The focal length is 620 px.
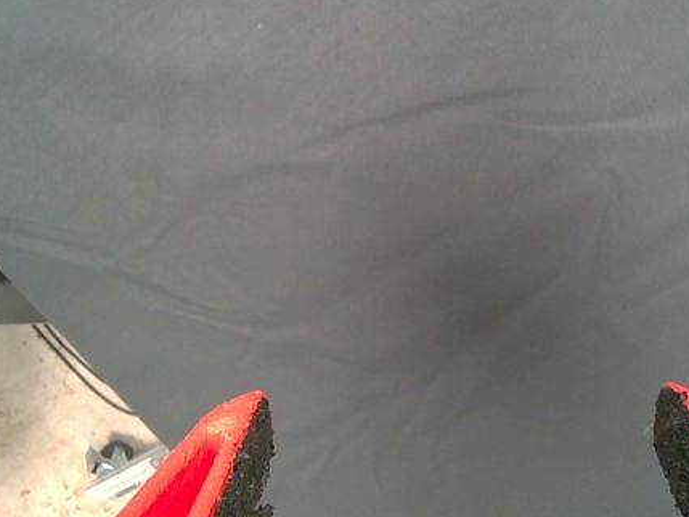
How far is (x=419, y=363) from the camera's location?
348 mm

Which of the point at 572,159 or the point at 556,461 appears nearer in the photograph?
the point at 572,159

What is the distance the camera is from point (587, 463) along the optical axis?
0.362 metres

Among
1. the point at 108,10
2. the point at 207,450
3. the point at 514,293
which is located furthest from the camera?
the point at 514,293

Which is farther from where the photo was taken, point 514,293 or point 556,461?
point 556,461

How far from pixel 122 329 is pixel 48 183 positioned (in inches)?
3.47

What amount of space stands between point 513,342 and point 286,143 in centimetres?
16.1

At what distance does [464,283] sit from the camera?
1.067 feet

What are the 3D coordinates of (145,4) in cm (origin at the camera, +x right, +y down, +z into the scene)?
(-8.9, -11.5, 28.8)

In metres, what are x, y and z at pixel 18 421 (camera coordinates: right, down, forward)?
(-0.829, 0.417, 1.659)

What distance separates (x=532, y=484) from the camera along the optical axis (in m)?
0.373

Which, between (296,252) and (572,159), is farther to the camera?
(296,252)

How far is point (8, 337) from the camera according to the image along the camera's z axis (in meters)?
1.556

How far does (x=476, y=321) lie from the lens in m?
0.333

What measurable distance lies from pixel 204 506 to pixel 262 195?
0.833 ft

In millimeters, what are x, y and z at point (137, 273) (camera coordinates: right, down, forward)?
(-110, 8, 345)

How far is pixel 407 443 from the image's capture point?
0.371 meters

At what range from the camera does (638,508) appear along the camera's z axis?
372 millimetres

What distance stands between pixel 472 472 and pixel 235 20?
0.286 m

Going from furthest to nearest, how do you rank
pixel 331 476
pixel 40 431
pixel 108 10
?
1. pixel 40 431
2. pixel 331 476
3. pixel 108 10

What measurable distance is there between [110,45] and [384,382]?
223mm

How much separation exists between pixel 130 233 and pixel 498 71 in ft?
0.669

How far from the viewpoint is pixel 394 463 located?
1.241ft
